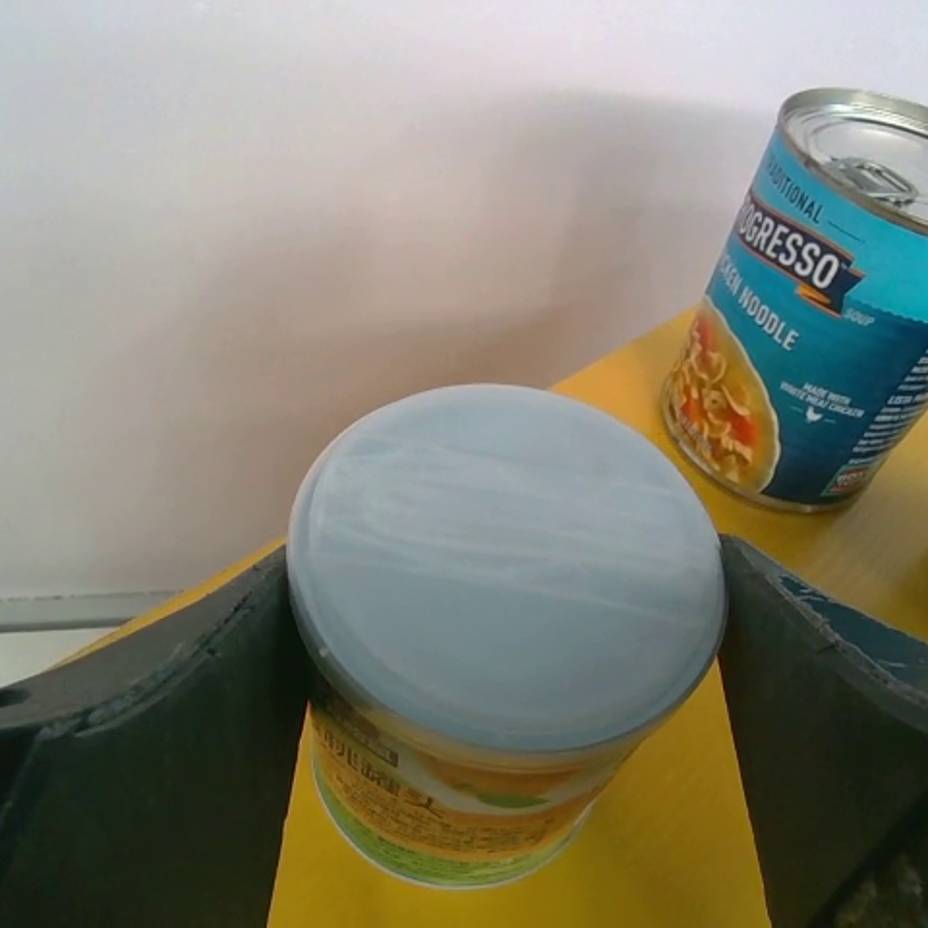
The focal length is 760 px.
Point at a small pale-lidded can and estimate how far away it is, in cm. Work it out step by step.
Location: (511, 600)
Edges: (313, 657), (726, 601)
Size in pixels = sqrt((726 - 313)^2 + (657 - 601)^2) = 417 px
Real size: about 6.8 cm
Distance = focal length * real size / size in pixels = 760 * 6.8 / 417 = 12.4 cm
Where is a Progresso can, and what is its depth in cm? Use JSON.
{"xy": [890, 231], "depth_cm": 18.7}
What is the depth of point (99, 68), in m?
0.303
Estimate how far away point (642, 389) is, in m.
0.297
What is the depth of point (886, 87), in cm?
37.3
